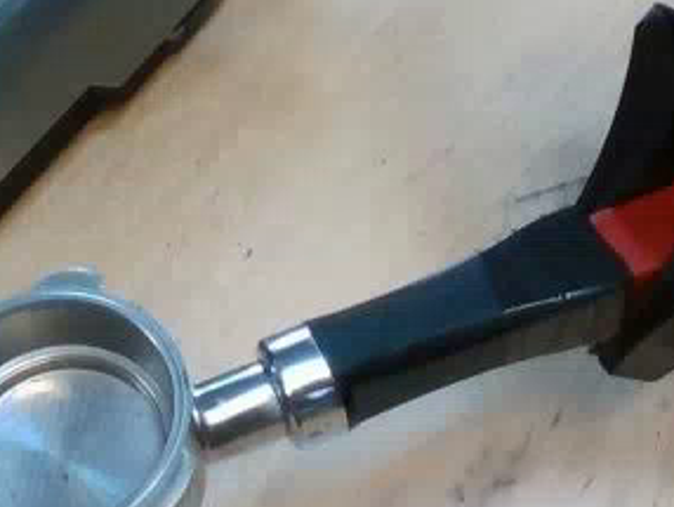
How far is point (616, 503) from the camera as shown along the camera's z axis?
37.5 cm

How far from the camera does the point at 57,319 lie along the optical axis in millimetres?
306

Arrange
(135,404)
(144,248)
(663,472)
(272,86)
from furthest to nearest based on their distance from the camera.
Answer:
(272,86)
(144,248)
(663,472)
(135,404)

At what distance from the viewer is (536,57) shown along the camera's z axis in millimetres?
479

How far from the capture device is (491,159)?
450 mm

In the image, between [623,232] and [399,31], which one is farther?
[399,31]

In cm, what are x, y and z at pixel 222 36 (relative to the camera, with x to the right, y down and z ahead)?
(-3.9, -7.4, 48.5)

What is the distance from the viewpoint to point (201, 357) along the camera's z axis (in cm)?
40.2

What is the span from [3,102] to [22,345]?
11.4 centimetres

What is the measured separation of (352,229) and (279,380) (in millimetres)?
134

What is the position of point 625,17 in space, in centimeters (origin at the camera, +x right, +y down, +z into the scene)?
(9.8, -8.0, 49.1)

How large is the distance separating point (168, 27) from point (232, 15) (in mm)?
38

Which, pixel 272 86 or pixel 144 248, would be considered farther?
pixel 272 86

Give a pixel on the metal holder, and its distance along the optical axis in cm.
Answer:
[55, 437], 30.6 cm

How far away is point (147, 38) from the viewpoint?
0.45 meters

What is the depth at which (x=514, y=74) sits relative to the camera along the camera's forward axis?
47.4 cm

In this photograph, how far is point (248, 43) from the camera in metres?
0.48

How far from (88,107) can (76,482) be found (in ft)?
0.58
